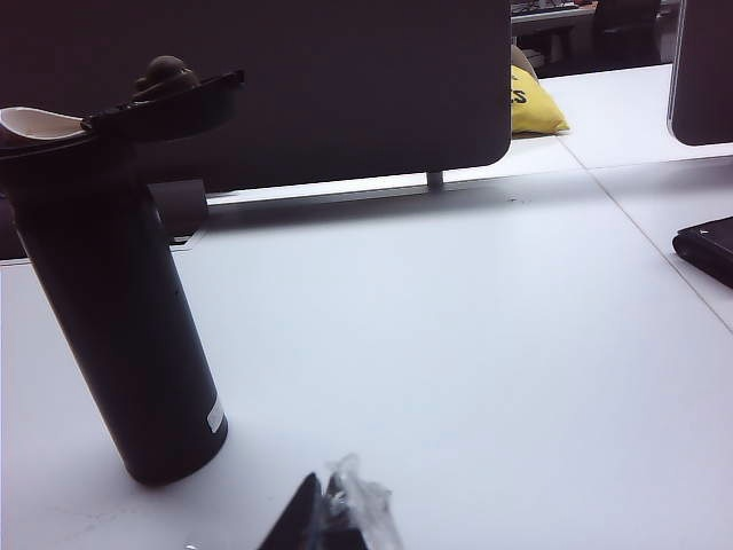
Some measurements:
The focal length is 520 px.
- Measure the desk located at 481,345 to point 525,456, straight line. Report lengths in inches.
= 4
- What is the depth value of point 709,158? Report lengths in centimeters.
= 69
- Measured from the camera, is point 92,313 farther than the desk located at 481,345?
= no
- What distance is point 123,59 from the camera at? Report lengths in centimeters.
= 68
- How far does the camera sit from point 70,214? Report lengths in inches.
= 9
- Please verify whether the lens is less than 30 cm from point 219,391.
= no
